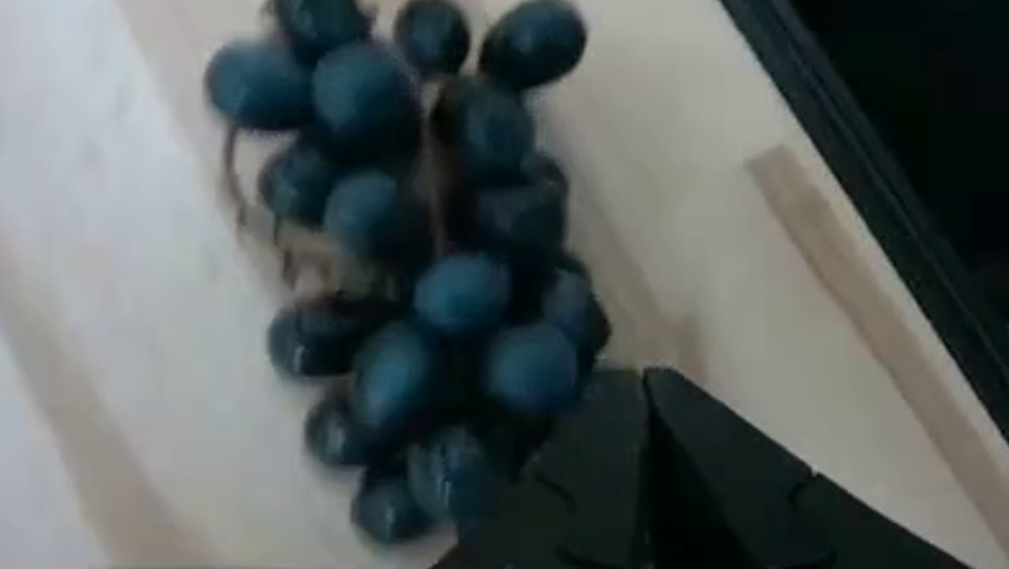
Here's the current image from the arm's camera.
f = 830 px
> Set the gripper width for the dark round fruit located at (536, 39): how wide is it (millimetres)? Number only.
20
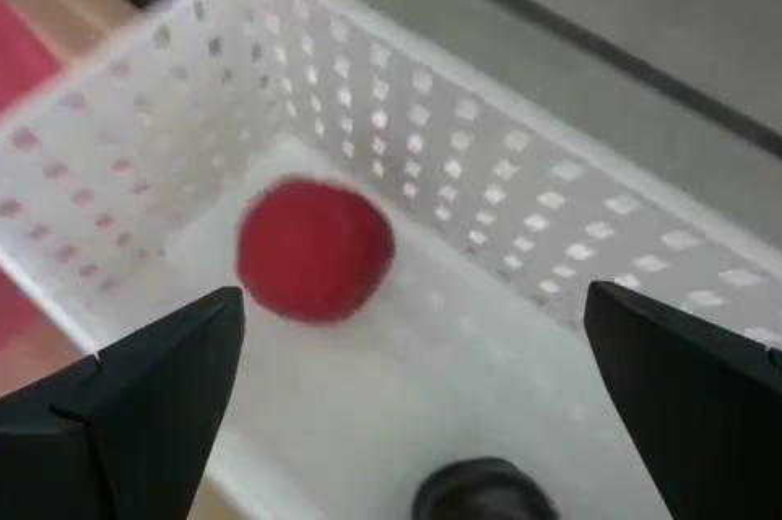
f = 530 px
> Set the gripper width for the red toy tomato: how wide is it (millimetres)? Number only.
62
